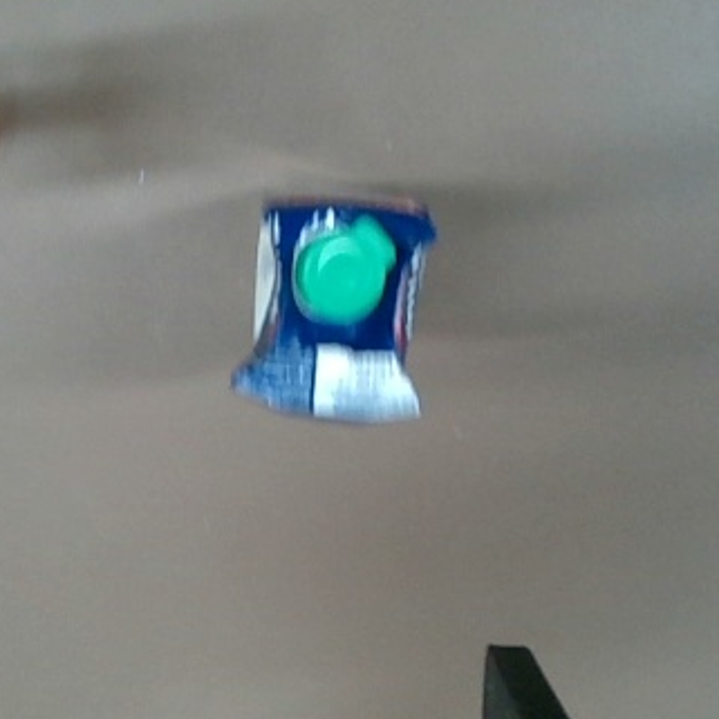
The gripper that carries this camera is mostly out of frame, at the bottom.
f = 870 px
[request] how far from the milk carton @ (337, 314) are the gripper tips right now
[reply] About 16.5 cm
